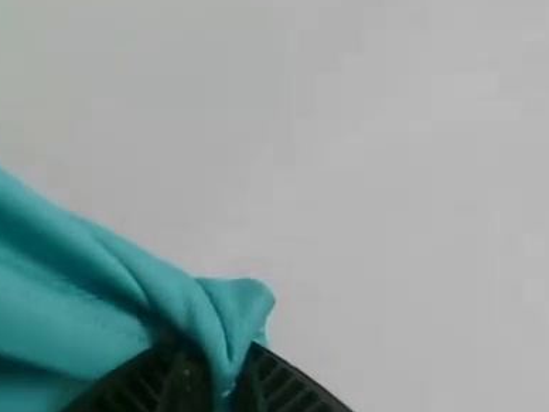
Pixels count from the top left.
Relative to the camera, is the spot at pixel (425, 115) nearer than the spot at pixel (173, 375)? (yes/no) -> no
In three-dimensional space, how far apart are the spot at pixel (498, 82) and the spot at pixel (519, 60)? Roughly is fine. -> 19 mm
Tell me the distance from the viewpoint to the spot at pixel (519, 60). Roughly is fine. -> 372 mm
